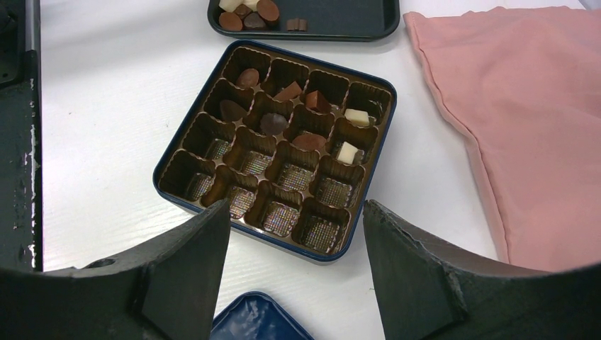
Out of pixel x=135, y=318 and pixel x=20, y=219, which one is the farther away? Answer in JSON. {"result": "pixel x=20, y=219"}
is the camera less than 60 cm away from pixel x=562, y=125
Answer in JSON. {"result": true}
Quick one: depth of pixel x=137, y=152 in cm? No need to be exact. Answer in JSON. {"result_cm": 34}
